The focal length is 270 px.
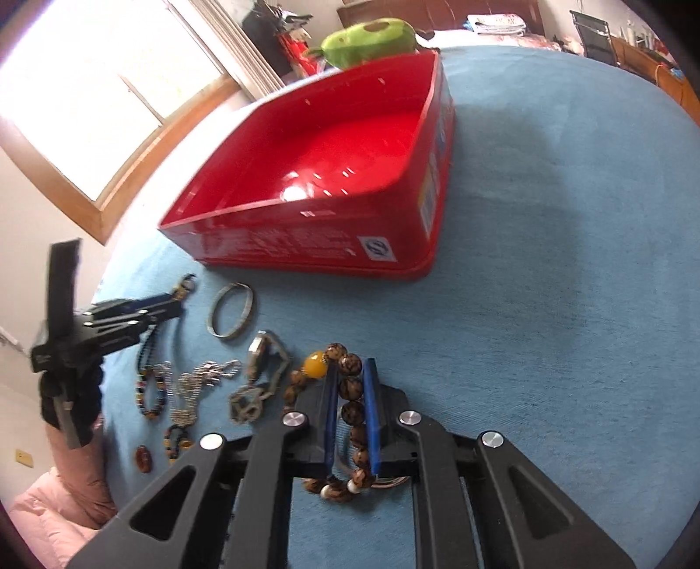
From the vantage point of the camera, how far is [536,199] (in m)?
0.14

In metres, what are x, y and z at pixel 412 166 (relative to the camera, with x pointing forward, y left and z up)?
(0.102, -0.027, 0.056)

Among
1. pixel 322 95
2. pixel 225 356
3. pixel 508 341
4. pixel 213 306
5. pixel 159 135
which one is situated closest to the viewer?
pixel 508 341

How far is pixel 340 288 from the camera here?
0.555ft

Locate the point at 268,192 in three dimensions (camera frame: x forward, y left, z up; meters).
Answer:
(0.267, 0.088, 0.115)

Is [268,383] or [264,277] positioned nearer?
[268,383]

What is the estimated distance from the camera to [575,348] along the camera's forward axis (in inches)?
3.76

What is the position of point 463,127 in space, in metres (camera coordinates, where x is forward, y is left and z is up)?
(0.194, -0.105, 0.157)

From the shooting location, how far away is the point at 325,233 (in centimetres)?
13.3

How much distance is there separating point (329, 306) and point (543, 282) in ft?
0.42

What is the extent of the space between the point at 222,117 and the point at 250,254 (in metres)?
1.92

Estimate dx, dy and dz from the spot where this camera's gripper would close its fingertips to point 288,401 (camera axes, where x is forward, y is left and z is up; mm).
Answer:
(2, 33, -18)

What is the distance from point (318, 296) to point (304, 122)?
0.27 metres

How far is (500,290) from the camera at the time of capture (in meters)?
0.13

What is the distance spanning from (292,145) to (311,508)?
37.3 centimetres

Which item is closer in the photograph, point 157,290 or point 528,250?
point 528,250

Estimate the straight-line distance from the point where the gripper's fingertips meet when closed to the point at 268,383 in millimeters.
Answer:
57

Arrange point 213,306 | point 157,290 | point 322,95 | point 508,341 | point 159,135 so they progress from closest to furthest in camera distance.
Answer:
point 508,341
point 213,306
point 322,95
point 157,290
point 159,135

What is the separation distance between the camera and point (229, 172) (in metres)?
0.28

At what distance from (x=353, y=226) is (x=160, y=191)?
2.568 feet

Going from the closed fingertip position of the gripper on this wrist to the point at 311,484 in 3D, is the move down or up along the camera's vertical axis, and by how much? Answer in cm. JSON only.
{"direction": "down", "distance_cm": 5.6}

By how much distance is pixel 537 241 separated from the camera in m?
0.13

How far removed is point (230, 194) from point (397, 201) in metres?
0.26

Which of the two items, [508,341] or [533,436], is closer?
[533,436]

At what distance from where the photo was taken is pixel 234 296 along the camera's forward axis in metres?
0.21

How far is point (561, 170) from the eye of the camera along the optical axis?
136mm

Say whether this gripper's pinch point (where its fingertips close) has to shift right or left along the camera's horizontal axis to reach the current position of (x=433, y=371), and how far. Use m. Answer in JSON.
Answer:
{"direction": "right", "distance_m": 0.040}
